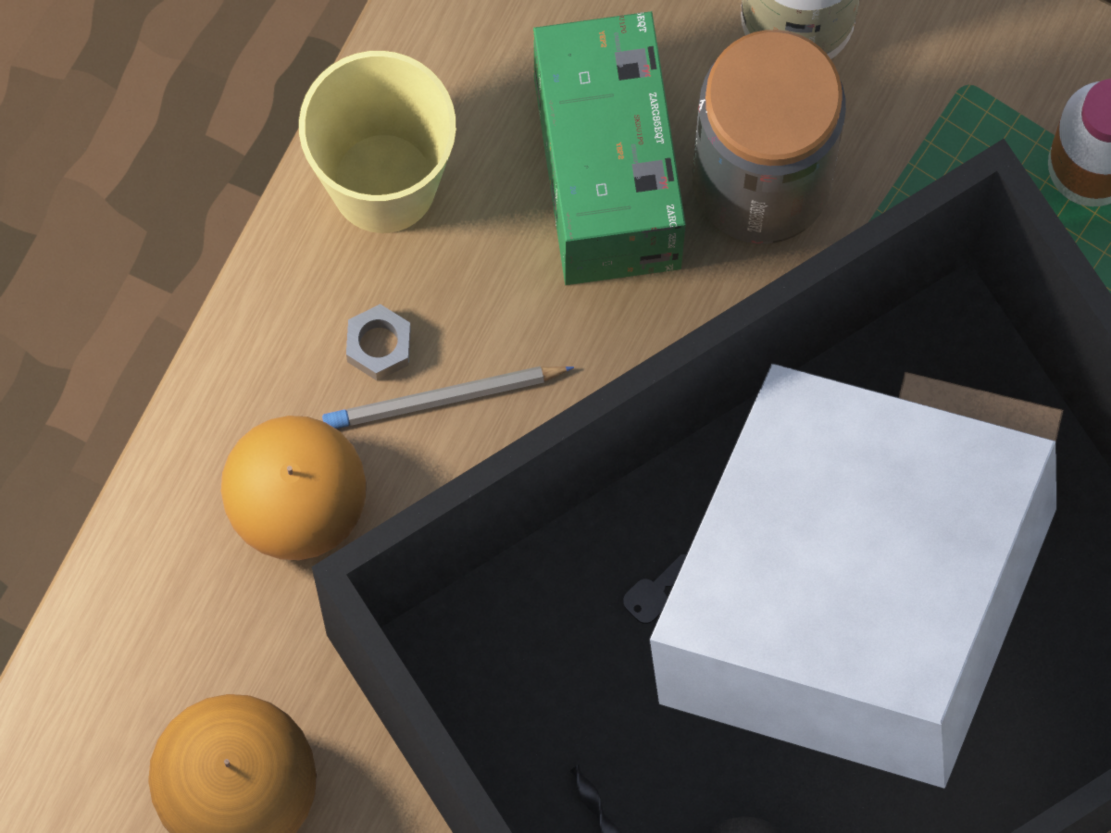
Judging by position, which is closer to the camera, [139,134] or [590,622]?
[590,622]

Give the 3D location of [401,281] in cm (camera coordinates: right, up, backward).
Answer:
(-8.1, 7.0, -263.2)

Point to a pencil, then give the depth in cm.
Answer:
(443, 396), 260.8 cm

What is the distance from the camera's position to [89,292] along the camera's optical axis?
3473 millimetres

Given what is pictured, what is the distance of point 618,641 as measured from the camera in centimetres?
258.2

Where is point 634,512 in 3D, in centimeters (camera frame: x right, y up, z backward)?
(4.1, -4.9, -259.8)

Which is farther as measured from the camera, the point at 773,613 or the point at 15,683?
the point at 15,683

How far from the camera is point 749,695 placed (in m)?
2.403

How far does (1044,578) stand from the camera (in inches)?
101.99

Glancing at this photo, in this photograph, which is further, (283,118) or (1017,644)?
(283,118)

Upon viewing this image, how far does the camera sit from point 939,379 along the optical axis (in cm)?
261.5

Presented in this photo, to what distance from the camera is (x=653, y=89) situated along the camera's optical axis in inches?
101.02

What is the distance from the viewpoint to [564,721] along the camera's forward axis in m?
2.573

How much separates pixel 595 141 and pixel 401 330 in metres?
0.147

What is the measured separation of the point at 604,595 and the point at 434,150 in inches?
9.74

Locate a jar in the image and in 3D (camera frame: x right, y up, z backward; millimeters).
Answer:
(767, 136), at (105, 139, -2492)

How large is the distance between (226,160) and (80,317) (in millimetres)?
150

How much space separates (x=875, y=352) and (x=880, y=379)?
0.60 inches

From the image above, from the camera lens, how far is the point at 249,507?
254.2 centimetres
